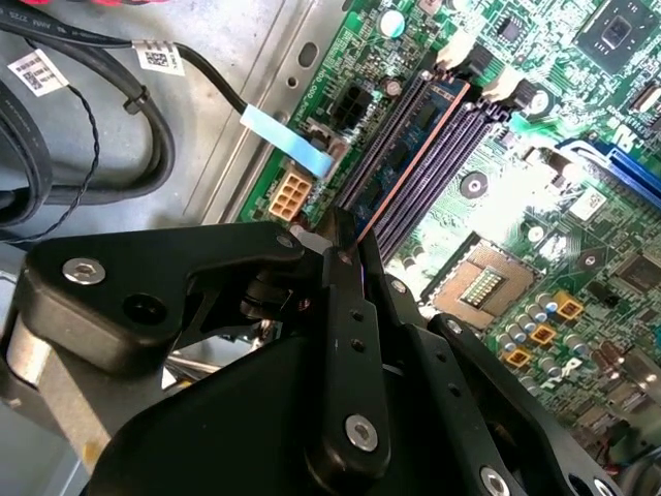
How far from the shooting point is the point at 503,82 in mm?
136

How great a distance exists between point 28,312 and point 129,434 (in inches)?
1.08

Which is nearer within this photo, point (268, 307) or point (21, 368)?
point (21, 368)

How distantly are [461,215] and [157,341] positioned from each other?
147 mm

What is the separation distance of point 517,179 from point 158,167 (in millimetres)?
152

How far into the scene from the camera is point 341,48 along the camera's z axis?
0.146 metres

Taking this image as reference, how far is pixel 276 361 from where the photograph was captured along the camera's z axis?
7.9 centimetres

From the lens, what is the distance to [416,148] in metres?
0.157

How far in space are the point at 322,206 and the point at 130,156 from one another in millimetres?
86

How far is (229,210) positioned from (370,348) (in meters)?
0.120

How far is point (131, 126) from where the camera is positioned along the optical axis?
169mm

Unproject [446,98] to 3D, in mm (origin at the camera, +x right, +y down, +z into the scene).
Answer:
(42, -54, 147)

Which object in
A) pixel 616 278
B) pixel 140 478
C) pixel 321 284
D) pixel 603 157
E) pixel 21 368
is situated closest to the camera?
pixel 140 478

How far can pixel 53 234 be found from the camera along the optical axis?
189mm

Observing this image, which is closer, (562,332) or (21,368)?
(21,368)

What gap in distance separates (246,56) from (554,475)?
0.162m

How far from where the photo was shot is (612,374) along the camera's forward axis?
8.60 inches

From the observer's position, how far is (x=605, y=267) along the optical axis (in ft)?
0.651

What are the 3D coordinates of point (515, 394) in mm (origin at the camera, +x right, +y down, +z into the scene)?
(45, 35, 98)

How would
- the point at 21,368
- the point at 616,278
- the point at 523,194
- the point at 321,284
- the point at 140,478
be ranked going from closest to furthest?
the point at 140,478
the point at 21,368
the point at 321,284
the point at 523,194
the point at 616,278

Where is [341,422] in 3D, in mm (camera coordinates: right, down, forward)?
(2, 27, 62)

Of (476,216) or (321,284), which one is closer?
(321,284)

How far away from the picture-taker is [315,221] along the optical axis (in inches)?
6.95
